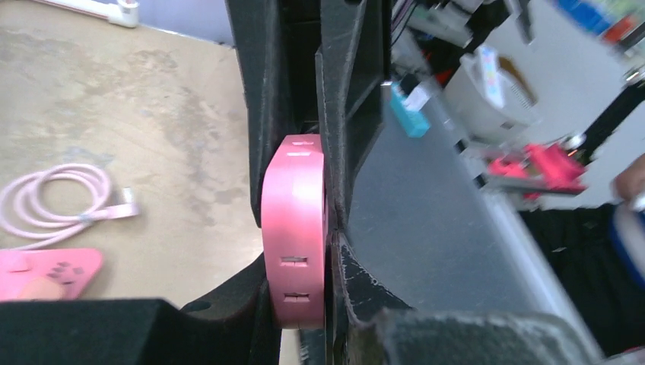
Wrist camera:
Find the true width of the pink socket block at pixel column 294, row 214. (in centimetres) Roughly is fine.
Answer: ~2 cm
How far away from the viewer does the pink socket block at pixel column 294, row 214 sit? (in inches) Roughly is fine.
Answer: ~4 in
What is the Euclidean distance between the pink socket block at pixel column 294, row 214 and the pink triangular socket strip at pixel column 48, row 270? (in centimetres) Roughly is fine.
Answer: ~35 cm
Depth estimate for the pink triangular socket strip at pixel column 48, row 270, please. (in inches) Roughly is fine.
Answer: ~12 in
